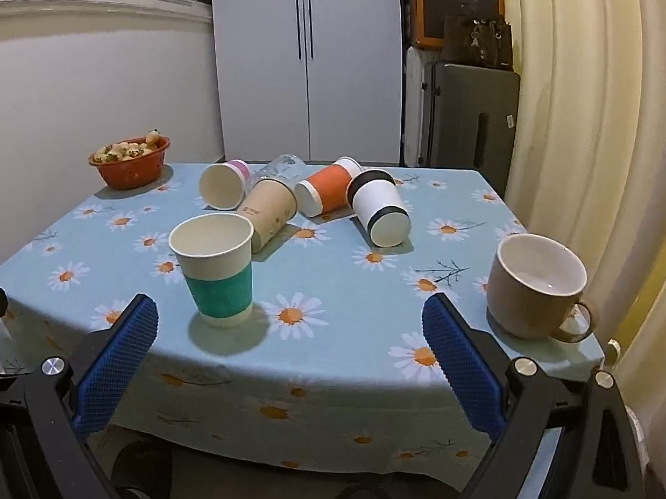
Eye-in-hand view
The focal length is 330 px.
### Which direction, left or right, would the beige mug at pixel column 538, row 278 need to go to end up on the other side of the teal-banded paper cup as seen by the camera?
Left

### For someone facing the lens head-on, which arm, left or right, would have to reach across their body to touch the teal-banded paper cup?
Left

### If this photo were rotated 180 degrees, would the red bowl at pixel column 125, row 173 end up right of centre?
Yes

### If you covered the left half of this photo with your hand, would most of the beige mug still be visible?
Yes

